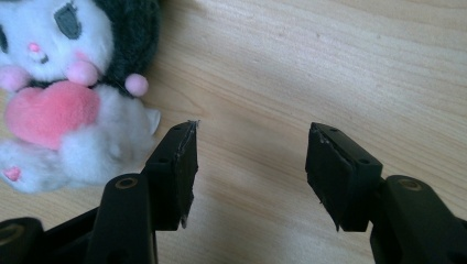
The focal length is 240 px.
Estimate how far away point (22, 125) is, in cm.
8.3
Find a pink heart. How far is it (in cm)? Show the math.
Pixel: (47, 112)
Edges: (41, 144), (60, 81)
Size in pixels = sqrt((60 - 41)^2 + (144 - 81)^2) = 66 px
Actual size ≈ 2.4 cm
Depth = focal length * actual size / size in pixels = 240 * 2.4 / 66 = 8.7 cm
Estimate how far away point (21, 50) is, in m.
0.090
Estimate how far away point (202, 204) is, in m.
0.134
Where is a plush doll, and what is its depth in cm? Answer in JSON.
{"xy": [78, 44], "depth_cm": 8.8}
